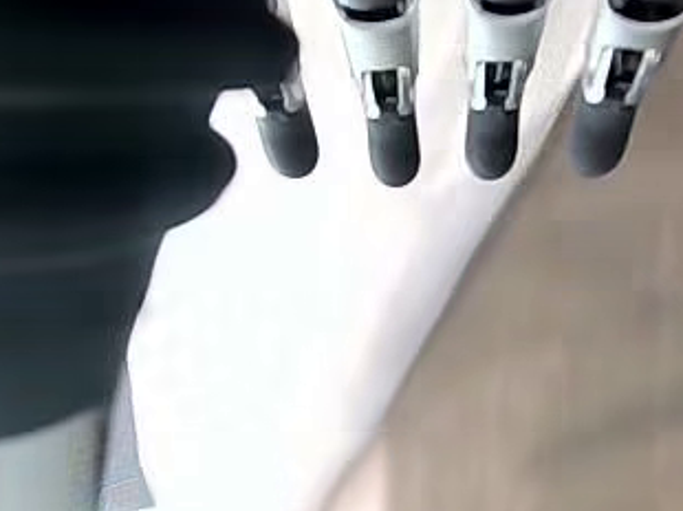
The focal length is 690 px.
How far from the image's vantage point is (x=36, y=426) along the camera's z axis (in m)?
0.080

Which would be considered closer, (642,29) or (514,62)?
(642,29)

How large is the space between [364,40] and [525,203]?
0.248 meters

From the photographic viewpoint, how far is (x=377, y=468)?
15.60 inches

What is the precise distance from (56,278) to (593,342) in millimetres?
372

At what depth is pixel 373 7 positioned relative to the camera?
0.427ft

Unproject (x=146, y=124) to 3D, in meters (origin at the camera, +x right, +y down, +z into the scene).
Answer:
(-0.019, -0.013, 0.070)

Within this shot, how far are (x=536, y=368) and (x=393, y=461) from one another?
9.8 centimetres

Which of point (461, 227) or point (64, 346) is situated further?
point (461, 227)

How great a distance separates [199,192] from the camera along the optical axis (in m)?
0.077

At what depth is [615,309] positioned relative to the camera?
39.4 centimetres

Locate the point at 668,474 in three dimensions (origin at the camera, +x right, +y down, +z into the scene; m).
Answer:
(0.211, 0.141, 0.431)

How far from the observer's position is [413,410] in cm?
38.6

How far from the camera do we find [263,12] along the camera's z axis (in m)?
0.072

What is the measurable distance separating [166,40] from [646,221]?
0.369 meters

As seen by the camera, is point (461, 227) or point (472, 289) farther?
point (472, 289)

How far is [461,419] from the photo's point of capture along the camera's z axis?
0.390 m
